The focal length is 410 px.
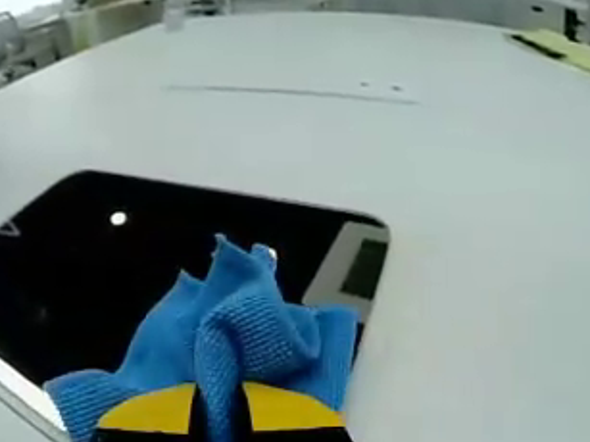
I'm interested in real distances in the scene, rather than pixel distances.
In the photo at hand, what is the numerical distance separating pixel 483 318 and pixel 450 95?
290mm

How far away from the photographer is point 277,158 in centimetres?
28.5

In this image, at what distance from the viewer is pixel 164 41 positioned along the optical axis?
2.481 ft

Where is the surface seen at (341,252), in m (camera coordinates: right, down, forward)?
(0.022, 0.015, 0.193)

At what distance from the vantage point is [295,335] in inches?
4.47

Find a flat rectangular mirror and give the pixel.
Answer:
[139,264]

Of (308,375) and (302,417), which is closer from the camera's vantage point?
(302,417)

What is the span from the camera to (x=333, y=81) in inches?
16.72

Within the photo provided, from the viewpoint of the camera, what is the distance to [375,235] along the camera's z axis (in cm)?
20.2

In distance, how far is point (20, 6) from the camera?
3.716 meters

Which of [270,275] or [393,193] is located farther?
[393,193]

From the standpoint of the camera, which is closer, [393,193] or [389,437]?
[389,437]

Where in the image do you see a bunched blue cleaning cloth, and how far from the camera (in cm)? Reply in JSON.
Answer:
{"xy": [225, 331], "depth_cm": 11.6}

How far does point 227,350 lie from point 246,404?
20 mm

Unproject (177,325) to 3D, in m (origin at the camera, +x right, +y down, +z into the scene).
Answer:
(-0.038, 0.036, 0.129)

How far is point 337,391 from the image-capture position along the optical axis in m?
0.119

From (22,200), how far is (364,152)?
260 mm

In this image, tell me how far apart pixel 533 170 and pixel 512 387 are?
0.606 ft

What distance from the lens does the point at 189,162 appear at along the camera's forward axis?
0.947 feet
